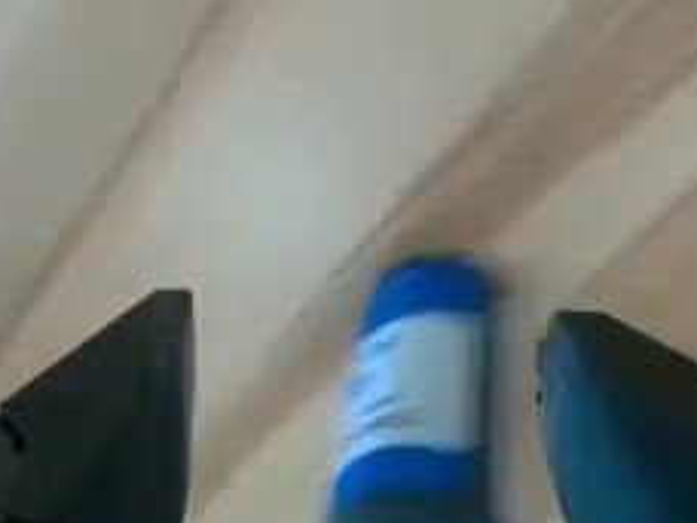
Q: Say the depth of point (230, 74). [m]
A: Maybe 0.205 meters.
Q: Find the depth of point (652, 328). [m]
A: Point (652, 328) sits about 0.228 meters away.
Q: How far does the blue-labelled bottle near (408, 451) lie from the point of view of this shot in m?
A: Its depth is about 0.182 meters.
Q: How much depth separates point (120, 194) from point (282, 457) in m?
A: Depth difference is 0.042 meters.
